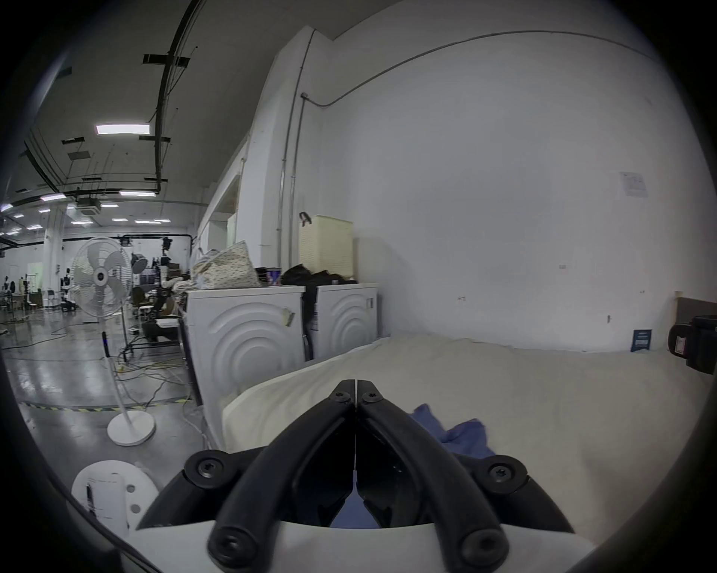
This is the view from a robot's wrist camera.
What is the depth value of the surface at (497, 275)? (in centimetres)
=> 111 centimetres
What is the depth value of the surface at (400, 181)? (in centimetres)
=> 154 centimetres
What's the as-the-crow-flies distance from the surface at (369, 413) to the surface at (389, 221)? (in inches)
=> 66 inches
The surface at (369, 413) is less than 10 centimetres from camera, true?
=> yep
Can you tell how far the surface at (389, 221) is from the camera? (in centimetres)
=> 163 centimetres
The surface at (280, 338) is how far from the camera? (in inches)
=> 39 inches
